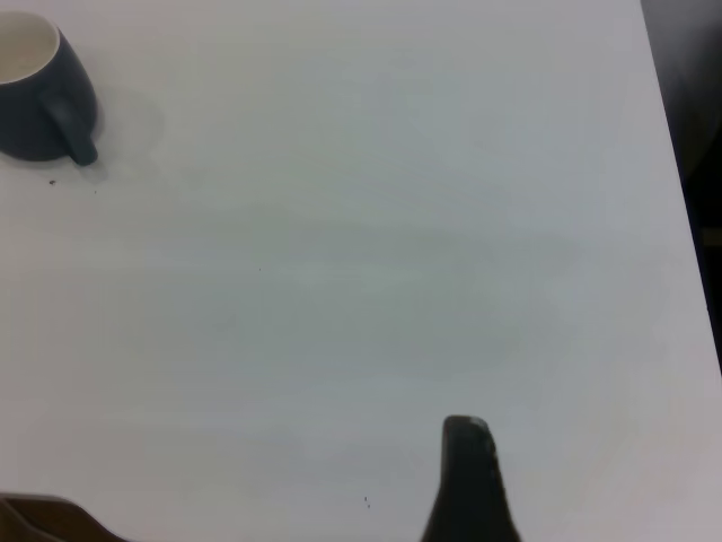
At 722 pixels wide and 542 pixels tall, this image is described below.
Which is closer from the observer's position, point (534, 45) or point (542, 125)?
point (542, 125)

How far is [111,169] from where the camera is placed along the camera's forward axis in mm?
563

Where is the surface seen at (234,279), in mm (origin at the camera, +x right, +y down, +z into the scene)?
(-91, 2, 517)

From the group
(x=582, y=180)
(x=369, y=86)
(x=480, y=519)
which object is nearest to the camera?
(x=480, y=519)

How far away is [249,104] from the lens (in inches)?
23.65

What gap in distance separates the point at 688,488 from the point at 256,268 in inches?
13.17

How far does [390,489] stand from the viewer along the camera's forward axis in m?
0.45

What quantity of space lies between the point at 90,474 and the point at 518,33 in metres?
0.53

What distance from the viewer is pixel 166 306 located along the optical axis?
505 millimetres

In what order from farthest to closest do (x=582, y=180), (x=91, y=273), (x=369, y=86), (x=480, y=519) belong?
(x=369, y=86) > (x=582, y=180) > (x=91, y=273) > (x=480, y=519)

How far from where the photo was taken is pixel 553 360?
1.618 feet

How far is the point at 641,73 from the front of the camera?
2.071 feet

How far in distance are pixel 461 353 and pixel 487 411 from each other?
0.04 meters

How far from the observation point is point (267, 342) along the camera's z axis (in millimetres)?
494

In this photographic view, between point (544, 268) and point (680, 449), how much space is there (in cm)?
15.7

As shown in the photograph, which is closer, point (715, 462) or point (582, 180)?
point (715, 462)

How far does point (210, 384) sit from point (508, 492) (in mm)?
212

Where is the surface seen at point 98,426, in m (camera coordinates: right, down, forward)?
(-0.171, 0.100, 0.461)

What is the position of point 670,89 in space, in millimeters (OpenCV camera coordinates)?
(397, -235, 871)

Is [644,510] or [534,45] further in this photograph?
[534,45]

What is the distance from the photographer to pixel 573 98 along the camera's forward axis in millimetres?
614

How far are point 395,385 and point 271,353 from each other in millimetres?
91

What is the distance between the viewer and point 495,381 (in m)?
0.48
